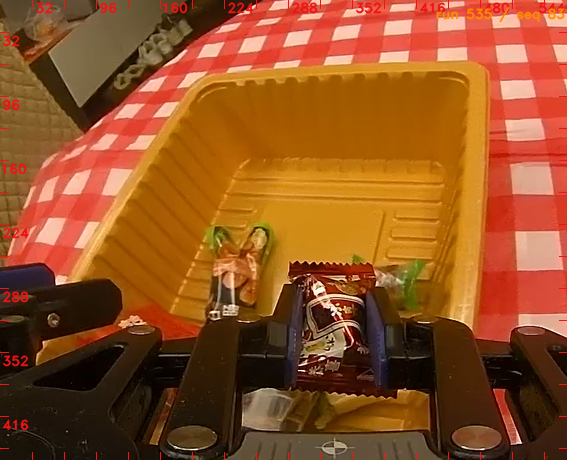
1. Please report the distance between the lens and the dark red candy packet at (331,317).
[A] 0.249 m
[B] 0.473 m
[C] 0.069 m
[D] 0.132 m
[D] 0.132 m
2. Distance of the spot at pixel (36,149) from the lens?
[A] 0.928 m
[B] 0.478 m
[A] 0.928 m
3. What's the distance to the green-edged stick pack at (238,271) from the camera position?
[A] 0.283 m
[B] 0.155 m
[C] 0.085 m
[A] 0.283 m
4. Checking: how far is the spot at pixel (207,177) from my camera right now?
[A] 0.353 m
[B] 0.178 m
[A] 0.353 m
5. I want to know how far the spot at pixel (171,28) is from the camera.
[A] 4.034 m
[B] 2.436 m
[B] 2.436 m
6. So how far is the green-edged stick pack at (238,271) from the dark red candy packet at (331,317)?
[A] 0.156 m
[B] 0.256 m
[A] 0.156 m
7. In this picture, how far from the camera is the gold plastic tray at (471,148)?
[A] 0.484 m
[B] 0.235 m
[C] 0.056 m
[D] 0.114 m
[B] 0.235 m
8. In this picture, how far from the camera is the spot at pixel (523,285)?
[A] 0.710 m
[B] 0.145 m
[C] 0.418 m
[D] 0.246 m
[D] 0.246 m
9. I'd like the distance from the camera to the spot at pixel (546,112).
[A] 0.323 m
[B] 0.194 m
[A] 0.323 m
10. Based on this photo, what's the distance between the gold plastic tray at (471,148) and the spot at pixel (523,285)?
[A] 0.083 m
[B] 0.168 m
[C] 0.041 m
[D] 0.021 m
[A] 0.083 m
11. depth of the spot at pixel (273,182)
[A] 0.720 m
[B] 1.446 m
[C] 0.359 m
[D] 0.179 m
[C] 0.359 m
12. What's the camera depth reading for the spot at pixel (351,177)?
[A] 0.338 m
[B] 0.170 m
[A] 0.338 m
